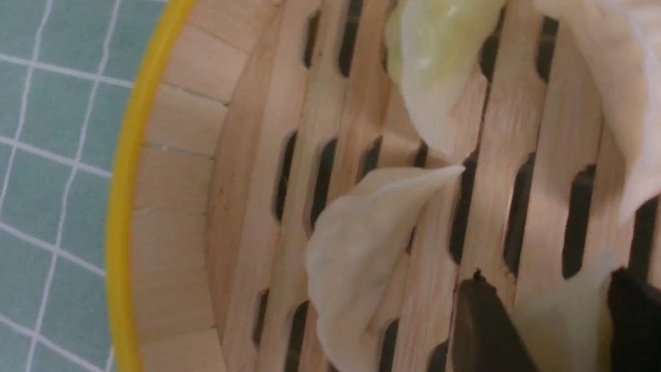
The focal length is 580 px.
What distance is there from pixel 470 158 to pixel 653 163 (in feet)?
0.147

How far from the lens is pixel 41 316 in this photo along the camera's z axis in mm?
284

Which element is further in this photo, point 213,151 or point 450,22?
point 213,151

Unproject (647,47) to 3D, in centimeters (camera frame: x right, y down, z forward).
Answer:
(6.7, -2.9, 12.5)

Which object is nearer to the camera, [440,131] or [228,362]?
[440,131]

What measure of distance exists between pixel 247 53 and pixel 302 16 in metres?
0.021

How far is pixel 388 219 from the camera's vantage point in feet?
0.518

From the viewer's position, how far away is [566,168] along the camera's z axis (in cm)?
14.9

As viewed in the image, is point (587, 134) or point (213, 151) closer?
point (587, 134)

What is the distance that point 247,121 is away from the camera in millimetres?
185

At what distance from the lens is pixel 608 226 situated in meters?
0.143

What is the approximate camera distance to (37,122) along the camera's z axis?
0.301 m

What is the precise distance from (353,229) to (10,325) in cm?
22.4

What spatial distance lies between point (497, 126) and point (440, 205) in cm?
2.6

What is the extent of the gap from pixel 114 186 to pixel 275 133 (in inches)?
2.00

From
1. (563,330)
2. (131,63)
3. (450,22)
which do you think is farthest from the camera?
(131,63)

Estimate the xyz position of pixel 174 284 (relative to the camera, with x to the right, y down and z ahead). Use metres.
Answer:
(-0.047, 0.029, 0.174)

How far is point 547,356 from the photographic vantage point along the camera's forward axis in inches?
5.10

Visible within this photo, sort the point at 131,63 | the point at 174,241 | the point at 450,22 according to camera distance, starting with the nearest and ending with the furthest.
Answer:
the point at 450,22 < the point at 174,241 < the point at 131,63

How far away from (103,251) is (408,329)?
16.6 centimetres

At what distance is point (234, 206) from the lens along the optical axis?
18.6cm

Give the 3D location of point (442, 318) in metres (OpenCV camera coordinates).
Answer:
(0.030, 0.036, 0.158)

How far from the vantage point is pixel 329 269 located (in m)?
0.160
